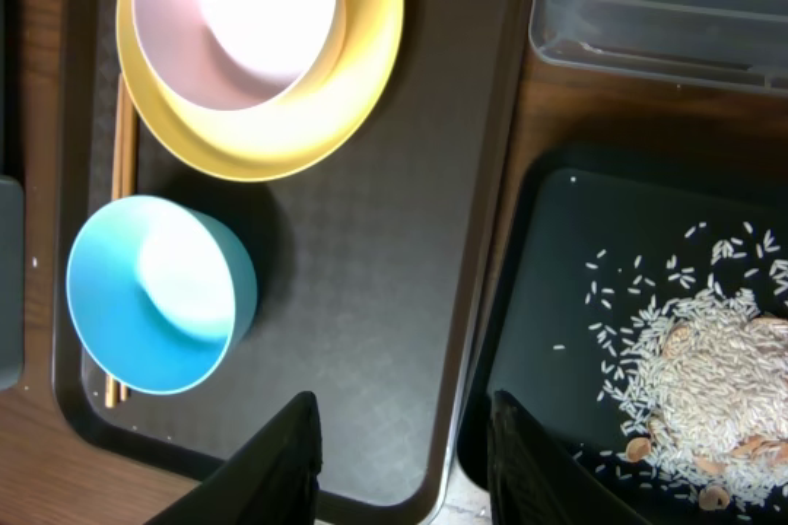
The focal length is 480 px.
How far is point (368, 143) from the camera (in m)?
0.284
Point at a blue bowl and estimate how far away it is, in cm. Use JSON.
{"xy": [161, 277], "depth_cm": 32.7}
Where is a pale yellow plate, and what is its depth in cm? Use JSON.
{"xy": [254, 145], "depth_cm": 29.8}
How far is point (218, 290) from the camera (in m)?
0.318
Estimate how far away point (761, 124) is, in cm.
23.5
